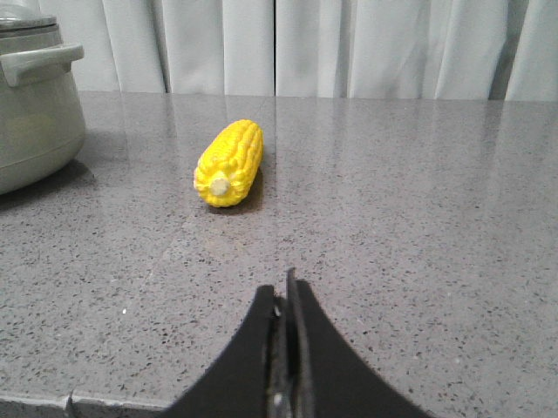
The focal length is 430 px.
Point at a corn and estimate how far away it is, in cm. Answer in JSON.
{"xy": [225, 171], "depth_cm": 33.6}
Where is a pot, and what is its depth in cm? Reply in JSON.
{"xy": [41, 115], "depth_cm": 36.7}
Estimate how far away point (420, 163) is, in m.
0.454
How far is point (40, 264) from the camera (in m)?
0.288
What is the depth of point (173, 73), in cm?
76.0
